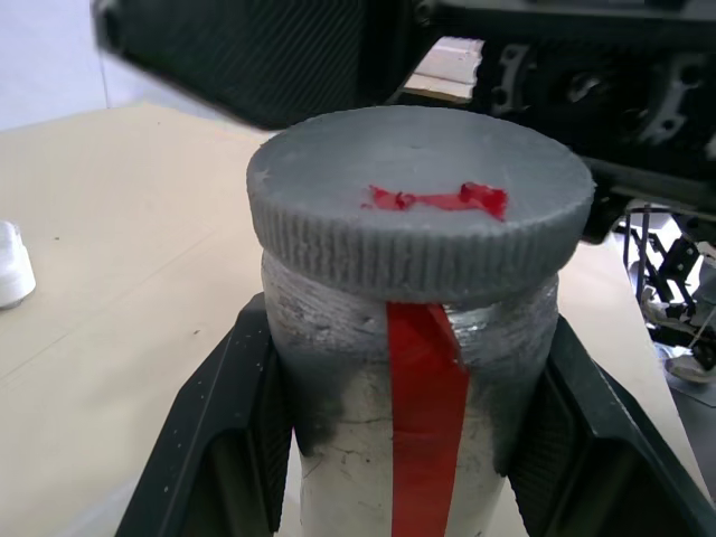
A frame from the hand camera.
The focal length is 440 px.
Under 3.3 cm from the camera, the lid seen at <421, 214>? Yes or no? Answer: No.
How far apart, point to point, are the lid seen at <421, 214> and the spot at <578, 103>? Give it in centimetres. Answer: 6
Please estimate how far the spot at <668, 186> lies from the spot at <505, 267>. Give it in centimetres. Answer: 5
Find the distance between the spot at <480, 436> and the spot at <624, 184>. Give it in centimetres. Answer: 6
